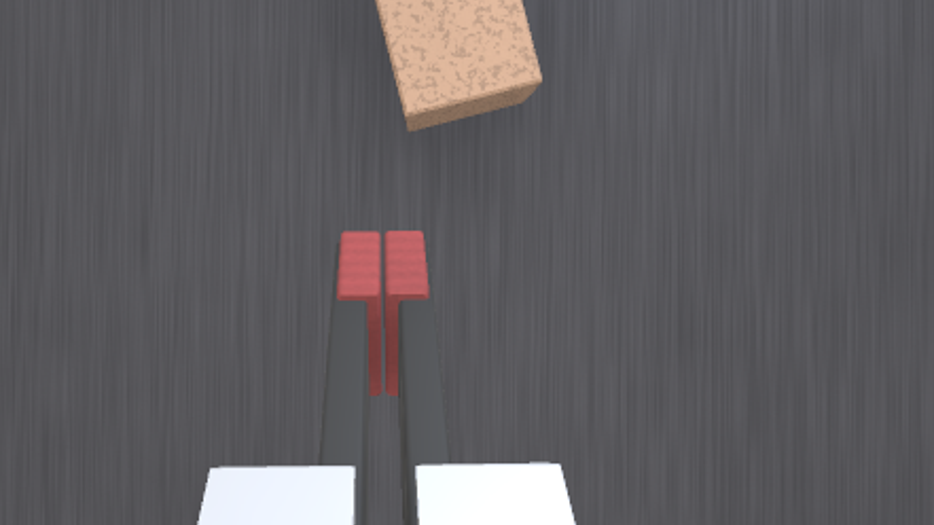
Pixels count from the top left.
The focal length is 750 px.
The spot at (117, 377) appears at a camera distance of 0.228 m.
The left/right displacement of the spot at (117, 377) relative to the tool tip is 0.081 m left.
The up/down offset of the spot at (117, 377) from the tool axis, in the tool frame, is 0.089 m down.
